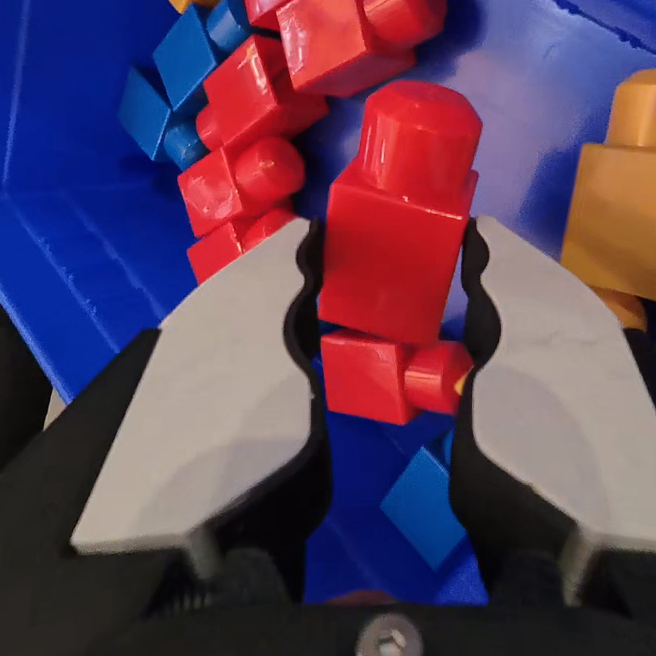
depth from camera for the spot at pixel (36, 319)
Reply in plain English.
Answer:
Around 244mm.
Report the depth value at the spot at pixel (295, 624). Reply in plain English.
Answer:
Close to 55mm.
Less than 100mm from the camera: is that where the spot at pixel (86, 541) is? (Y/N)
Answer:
Y
